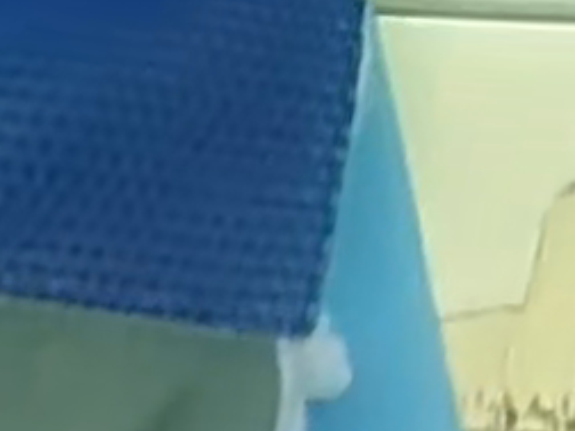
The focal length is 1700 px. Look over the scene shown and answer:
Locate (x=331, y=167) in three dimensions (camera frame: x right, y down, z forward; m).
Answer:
(0.008, -0.008, 0.291)

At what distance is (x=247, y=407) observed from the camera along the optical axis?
27.4 centimetres

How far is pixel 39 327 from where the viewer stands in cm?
26.8

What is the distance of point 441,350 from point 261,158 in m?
0.05

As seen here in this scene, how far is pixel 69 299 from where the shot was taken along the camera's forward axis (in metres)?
0.27

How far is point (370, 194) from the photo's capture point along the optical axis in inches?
11.99

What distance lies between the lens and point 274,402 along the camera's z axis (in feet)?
0.90

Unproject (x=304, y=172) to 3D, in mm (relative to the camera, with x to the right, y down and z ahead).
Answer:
(3, -7, 288)

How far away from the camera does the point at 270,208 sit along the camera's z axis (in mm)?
285

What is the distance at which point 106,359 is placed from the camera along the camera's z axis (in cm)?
26.9

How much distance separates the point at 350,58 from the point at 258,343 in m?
0.05

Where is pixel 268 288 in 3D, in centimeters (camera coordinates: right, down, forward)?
(-0.3, 1.2, 28.1)

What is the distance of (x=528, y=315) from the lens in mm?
311

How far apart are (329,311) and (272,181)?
2.4 cm

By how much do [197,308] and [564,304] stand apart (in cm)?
7.4

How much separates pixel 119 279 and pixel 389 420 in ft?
0.17

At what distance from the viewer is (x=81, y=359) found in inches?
10.55
